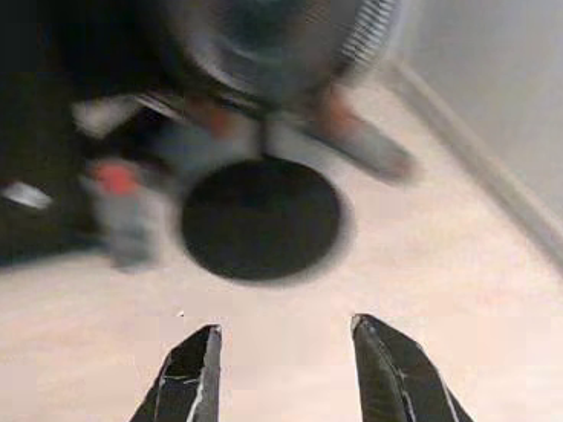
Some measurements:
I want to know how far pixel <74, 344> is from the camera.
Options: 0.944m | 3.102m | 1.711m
0.944m
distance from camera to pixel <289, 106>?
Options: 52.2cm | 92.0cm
92.0cm
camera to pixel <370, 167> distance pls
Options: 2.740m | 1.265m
1.265m
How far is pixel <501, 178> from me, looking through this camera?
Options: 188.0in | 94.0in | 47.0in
47.0in
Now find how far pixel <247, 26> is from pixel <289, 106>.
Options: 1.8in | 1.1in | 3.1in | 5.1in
5.1in
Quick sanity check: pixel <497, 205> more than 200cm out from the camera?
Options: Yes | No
No
